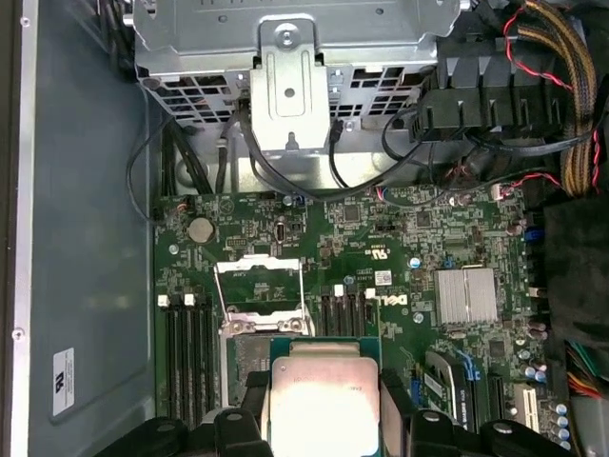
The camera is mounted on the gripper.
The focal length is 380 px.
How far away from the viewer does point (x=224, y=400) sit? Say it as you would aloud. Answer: Twenty-nine centimetres.
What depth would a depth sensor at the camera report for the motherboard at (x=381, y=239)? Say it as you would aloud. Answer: Thirty-one centimetres.
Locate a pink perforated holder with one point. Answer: Pink perforated holder not visible.
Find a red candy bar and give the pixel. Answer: Not visible.
